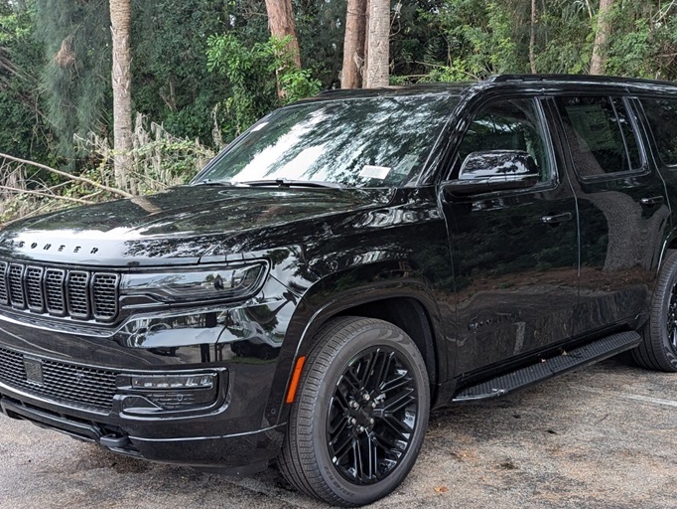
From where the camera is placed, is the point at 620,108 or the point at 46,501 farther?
the point at 620,108

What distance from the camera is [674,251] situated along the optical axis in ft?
19.6

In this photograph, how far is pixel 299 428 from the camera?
3.55 meters

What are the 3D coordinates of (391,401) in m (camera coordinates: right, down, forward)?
(0.25, 0.70, 3.94)

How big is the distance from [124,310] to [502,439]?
2.48 m

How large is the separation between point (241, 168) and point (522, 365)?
6.70 ft

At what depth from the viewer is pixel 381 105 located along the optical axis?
4869 millimetres

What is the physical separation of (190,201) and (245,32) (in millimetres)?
15976

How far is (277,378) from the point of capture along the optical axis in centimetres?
342

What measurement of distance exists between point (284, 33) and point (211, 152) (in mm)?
3289

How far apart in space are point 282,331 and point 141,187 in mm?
8546

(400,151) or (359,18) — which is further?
(359,18)

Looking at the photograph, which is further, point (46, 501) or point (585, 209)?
point (585, 209)

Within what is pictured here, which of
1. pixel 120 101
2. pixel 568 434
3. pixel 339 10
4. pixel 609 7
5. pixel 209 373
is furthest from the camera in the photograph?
pixel 339 10

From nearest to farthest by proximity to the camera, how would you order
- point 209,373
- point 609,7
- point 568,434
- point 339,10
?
point 209,373, point 568,434, point 609,7, point 339,10

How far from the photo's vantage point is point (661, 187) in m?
5.74

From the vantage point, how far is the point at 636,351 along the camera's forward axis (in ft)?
20.0

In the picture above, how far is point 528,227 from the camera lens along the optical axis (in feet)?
15.2

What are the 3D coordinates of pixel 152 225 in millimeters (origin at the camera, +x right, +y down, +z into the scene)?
(-828, -129, 3670)

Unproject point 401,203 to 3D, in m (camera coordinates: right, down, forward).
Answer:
(0.30, -0.25, 4.03)

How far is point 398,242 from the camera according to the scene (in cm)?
392

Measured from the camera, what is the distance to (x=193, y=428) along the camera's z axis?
334cm

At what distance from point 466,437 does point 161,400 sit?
7.15ft
